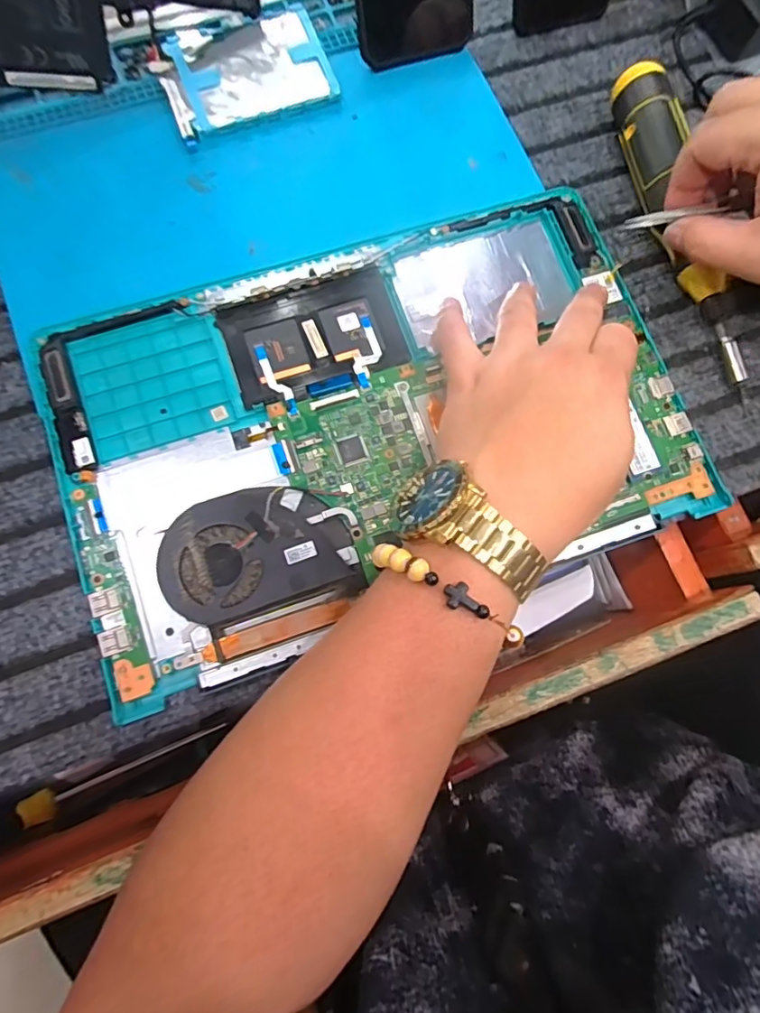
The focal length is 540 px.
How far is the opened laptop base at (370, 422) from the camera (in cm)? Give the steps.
Endpoints: (74, 532), (648, 329)
Real span ≈ 35.8 cm
Apparent span = sqrt((648 - 74)^2 + (532 - 329)^2) = 609 px
Distance from the camera = focal length * real span / apparent span = 540 * 35.8 / 609 = 31.7 cm
